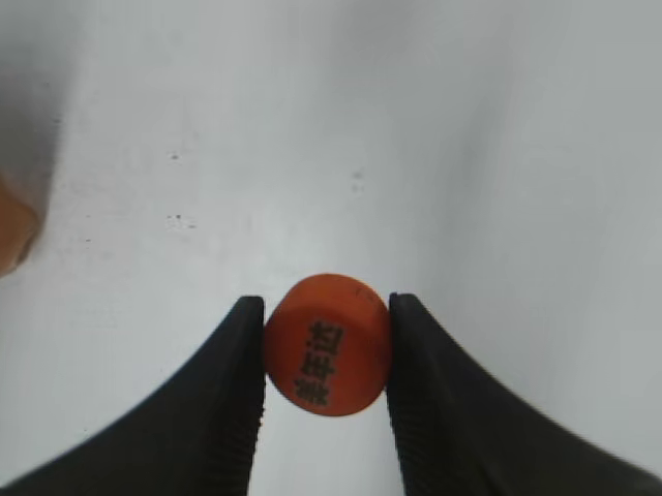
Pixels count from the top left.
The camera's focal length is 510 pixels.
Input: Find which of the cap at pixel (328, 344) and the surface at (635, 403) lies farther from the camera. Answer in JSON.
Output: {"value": "surface at (635, 403)"}
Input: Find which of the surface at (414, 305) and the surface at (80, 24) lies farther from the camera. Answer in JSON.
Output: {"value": "surface at (80, 24)"}
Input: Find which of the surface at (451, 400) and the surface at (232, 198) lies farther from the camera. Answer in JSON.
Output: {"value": "surface at (232, 198)"}
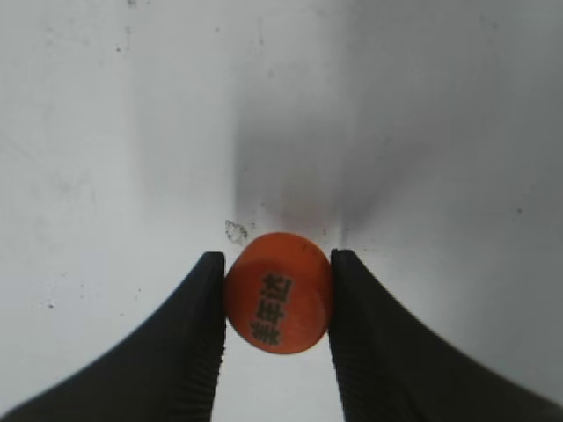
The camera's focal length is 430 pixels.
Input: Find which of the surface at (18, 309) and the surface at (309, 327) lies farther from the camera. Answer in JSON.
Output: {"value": "surface at (18, 309)"}
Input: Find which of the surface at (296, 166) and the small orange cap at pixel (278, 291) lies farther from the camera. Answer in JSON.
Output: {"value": "surface at (296, 166)"}
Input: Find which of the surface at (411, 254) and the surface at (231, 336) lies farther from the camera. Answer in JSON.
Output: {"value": "surface at (231, 336)"}
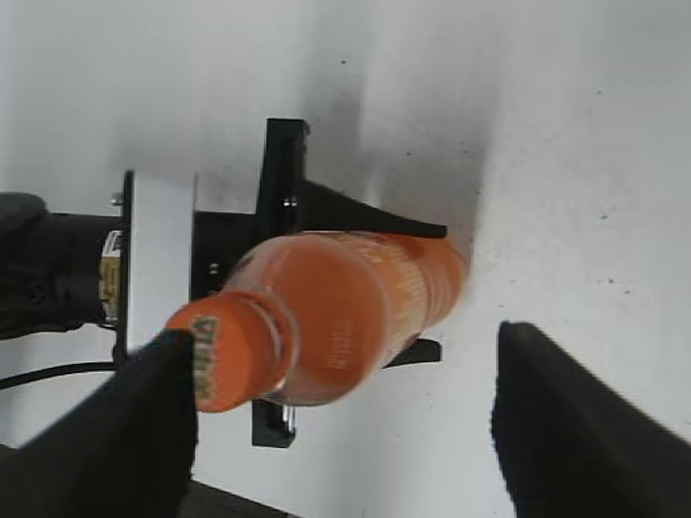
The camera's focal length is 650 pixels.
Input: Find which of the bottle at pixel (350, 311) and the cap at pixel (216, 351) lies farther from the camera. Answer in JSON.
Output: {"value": "bottle"}
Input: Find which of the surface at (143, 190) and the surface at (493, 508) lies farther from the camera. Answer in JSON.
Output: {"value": "surface at (493, 508)"}
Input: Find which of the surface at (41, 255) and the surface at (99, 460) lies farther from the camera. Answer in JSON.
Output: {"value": "surface at (41, 255)"}
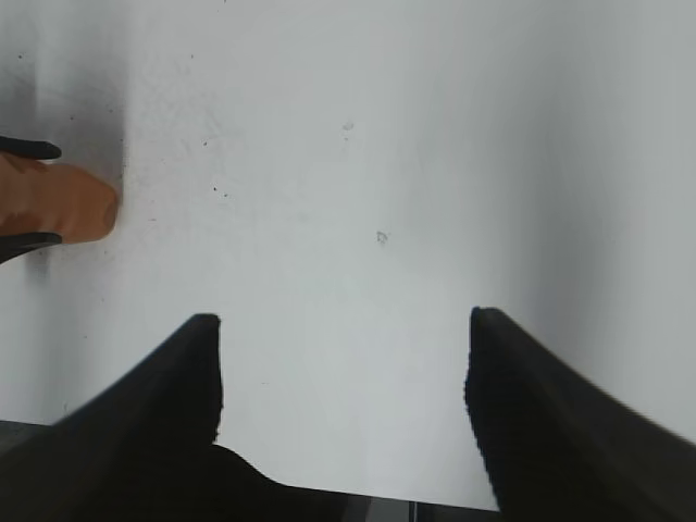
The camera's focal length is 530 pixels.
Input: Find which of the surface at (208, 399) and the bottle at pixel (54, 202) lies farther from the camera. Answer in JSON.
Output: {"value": "bottle at pixel (54, 202)"}
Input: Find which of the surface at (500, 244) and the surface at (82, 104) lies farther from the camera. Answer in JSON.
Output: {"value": "surface at (82, 104)"}
